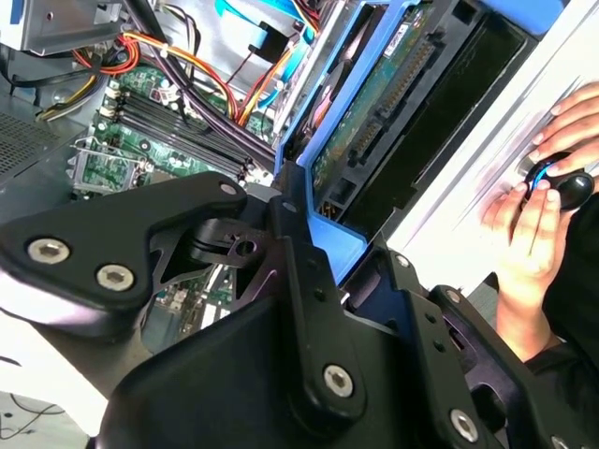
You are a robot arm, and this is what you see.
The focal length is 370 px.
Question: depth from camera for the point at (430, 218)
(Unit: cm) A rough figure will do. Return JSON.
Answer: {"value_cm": 46}

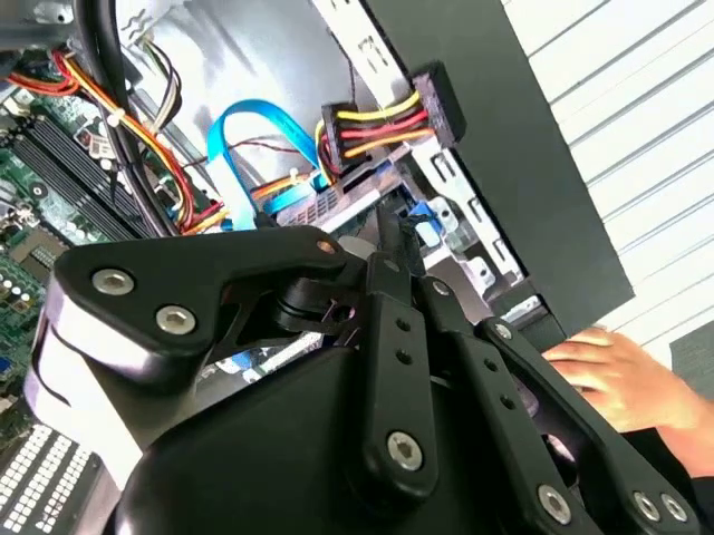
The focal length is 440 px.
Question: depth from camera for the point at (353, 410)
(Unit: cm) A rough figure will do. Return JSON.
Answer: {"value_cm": 7}

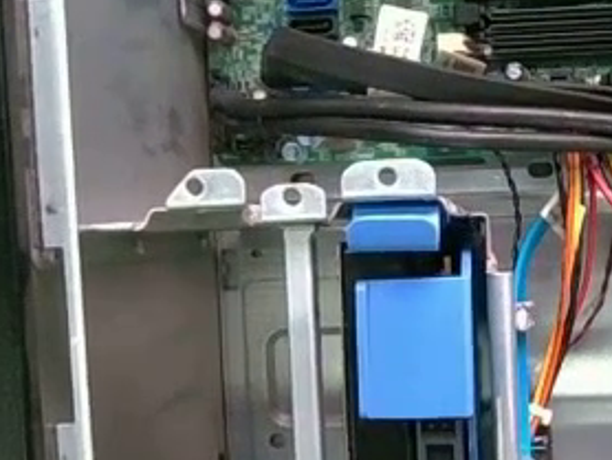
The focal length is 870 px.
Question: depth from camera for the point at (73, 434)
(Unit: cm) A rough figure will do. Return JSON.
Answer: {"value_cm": 16}

